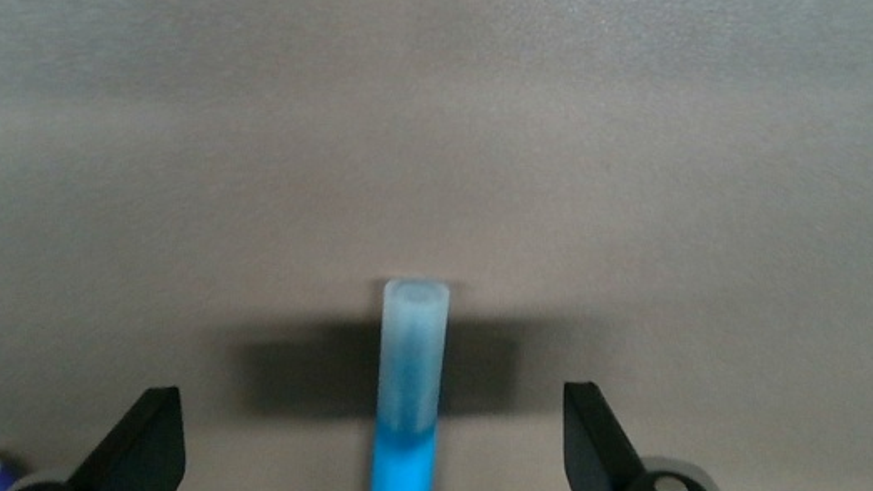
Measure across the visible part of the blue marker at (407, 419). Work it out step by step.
True size ≈ 1.4 cm
Opposite edges: (378, 417), (436, 422)
Size in the image = √((436 - 378)² + (422 - 417)²) = 58 px
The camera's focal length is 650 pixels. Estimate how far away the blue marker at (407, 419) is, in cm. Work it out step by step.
Depth = focal length · true size / size in the image = 650 · 1.4 / 58 = 15.7 cm
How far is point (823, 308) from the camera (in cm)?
16.3
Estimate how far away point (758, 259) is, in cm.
15.8
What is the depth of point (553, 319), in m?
0.162
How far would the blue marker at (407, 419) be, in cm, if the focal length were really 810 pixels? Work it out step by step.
Depth = focal length · true size / size in the image = 810 · 1.4 / 58 = 19.6 cm
